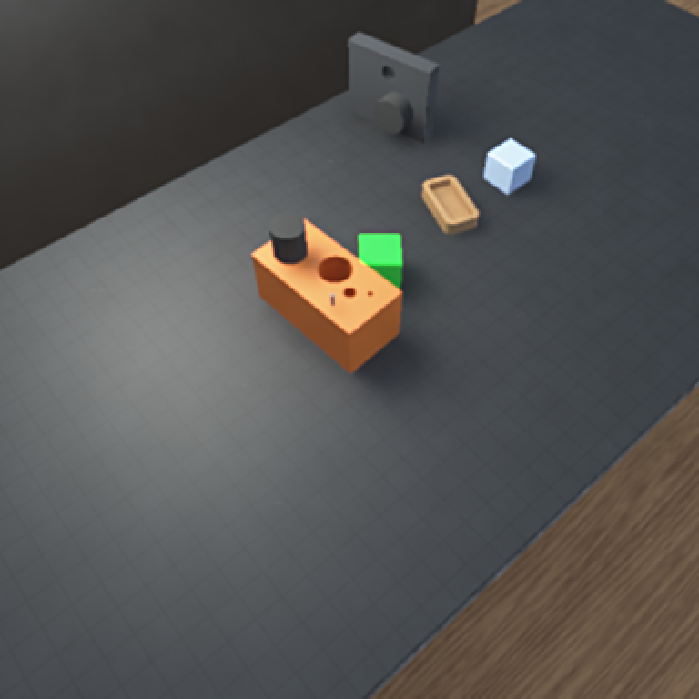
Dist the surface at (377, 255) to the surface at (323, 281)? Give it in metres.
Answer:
~0.083 m.
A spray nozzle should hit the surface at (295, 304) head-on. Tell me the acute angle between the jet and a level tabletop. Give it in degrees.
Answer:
~1 deg.
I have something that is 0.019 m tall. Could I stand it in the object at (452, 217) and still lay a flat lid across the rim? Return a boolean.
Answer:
False
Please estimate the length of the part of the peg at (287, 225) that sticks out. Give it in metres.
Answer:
~0.038 m.
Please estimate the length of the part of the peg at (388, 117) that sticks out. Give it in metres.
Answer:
~0.023 m.
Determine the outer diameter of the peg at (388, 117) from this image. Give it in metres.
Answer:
~0.046 m.
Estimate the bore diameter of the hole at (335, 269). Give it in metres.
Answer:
~0.036 m.
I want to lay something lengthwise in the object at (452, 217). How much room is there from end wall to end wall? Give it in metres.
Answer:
~0.066 m.
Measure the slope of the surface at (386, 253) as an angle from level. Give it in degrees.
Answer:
~1 deg.
